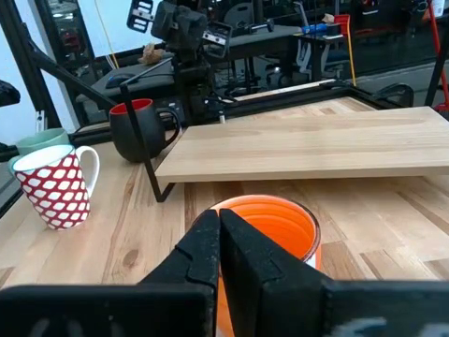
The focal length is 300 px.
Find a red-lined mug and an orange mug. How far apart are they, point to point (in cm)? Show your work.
Red-lined mug: pixel (48, 171), depth ≈ 39.0 cm
Orange mug: pixel (274, 214), depth ≈ 23.6 cm
Difference across the image ≈ 25.1 cm
Depth difference = 39.0 - 23.6 = 15.4 cm
Straight-line distance = √(difference across the image² + depth difference²) = √(25.1² + 15.4²) = 29.4 cm
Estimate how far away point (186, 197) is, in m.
0.456
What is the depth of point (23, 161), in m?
0.424
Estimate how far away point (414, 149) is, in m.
0.369
